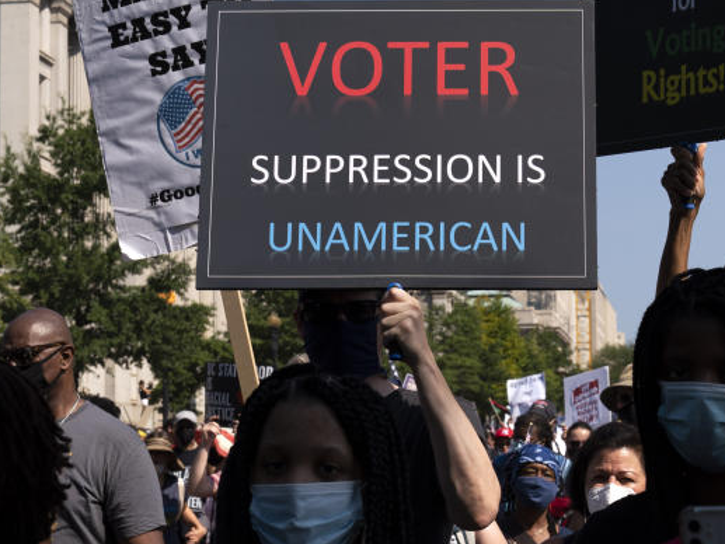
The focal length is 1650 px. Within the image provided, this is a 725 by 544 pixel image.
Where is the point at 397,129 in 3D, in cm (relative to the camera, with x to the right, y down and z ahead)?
(11, -44, 508)

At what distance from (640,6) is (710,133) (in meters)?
0.60

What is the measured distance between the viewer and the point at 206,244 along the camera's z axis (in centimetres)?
496

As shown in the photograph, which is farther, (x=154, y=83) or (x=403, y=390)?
(x=154, y=83)

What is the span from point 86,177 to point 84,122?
9.07 feet

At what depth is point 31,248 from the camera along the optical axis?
1925 inches

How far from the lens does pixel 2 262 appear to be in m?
40.4

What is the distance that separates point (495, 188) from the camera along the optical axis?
502 centimetres

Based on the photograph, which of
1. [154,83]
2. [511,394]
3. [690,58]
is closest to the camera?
[690,58]

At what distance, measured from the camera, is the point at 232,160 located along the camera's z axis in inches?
201

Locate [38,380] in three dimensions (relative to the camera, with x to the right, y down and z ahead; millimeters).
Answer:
(-1113, 373, 5718)

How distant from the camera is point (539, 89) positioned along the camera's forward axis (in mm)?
5141

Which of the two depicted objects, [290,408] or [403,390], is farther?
[403,390]

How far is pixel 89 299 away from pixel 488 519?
46.6 m

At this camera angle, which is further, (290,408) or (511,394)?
(511,394)

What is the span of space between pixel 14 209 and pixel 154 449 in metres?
36.3

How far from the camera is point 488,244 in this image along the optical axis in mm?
4963

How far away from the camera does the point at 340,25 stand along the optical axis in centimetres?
517

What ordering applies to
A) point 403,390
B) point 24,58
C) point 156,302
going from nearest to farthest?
point 403,390 → point 156,302 → point 24,58

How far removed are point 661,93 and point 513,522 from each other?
3.16 metres

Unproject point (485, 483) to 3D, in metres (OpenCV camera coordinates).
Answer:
(0.31, 0.53, 4.13)

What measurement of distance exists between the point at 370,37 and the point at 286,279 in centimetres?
85

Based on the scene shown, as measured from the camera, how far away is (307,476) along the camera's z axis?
3384 millimetres
